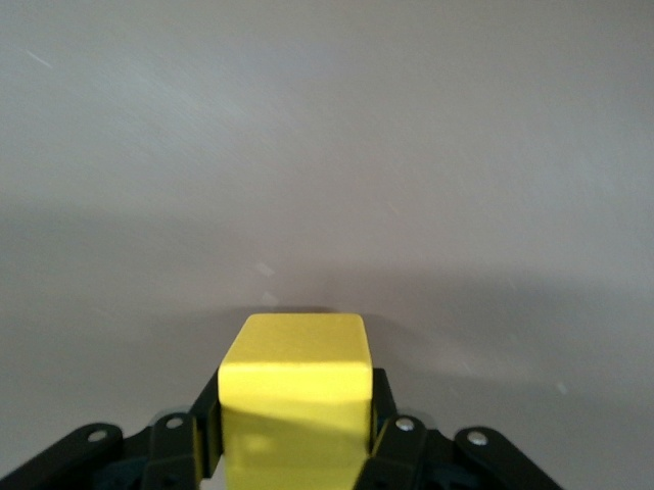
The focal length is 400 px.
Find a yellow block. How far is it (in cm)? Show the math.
Pixel: (294, 393)
Endpoints: (220, 401), (371, 401)
Span in the image = 371 - 220 = 151 px
Physical span ~ 4.7 cm
Distance from the camera = focal length * physical span / span in the image = 400 * 4.7 / 151 = 12.5 cm
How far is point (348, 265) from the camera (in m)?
0.185
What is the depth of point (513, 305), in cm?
18.5
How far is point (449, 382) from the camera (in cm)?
19.0
